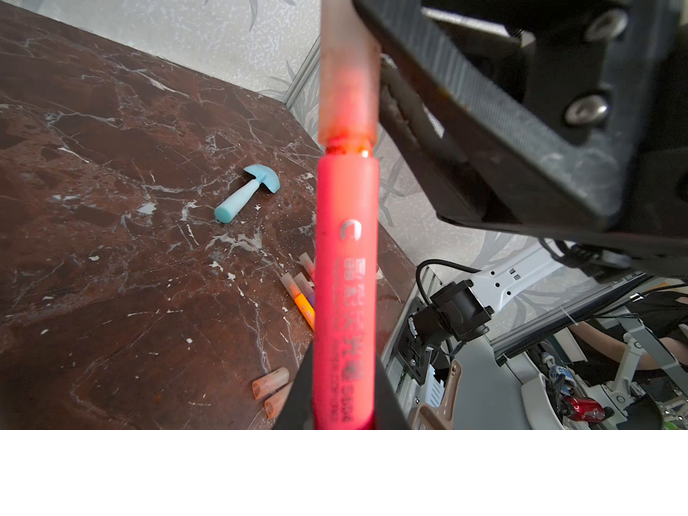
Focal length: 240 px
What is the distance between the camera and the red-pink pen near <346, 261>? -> About 2.2 inches
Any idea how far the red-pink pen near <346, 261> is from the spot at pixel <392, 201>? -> About 30.1 inches
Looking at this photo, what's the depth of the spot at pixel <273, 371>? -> About 10.5 inches
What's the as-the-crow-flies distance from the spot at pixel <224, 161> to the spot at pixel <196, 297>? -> About 10.1 inches
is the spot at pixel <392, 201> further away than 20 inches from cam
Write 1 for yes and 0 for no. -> 1
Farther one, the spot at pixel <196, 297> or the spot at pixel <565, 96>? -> The spot at pixel <196, 297>
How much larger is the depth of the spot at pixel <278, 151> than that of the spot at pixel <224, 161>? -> About 6.3 inches
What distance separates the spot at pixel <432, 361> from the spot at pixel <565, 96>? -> About 20.3 inches
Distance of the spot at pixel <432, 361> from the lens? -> About 18.5 inches
